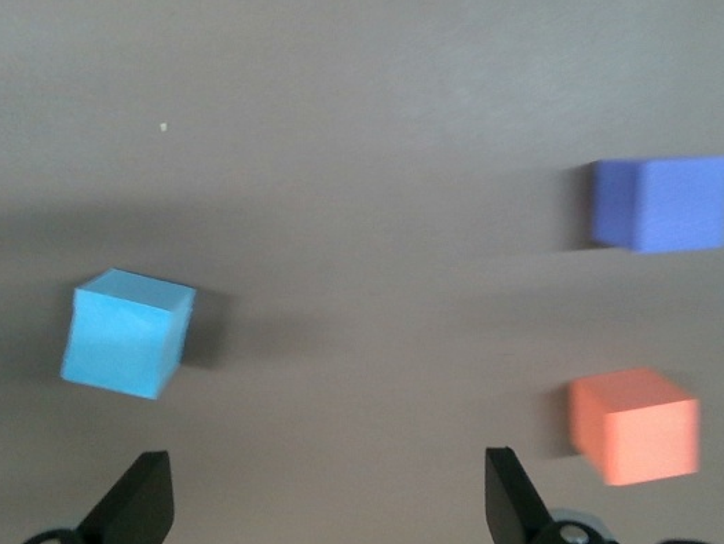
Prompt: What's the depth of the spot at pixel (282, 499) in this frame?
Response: Approx. 437mm.

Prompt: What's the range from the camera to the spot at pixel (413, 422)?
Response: Approx. 431mm.

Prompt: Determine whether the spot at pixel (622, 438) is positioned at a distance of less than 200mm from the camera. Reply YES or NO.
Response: NO.

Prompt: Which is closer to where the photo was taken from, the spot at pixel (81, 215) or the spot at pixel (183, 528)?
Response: The spot at pixel (81, 215).

